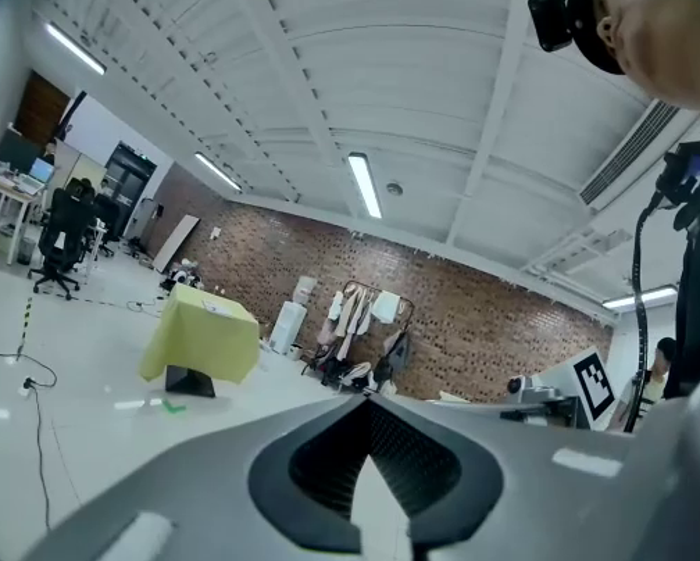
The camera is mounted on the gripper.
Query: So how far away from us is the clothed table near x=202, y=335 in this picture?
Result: 124 cm, roughly.
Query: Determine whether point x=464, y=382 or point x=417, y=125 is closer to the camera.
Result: Point x=417, y=125 is closer to the camera.
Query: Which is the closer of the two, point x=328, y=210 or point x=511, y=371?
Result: Should be point x=511, y=371.
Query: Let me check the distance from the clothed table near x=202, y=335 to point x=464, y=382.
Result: Best guess: 326 cm.
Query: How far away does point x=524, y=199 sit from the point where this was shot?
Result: I'd estimate 181 cm.
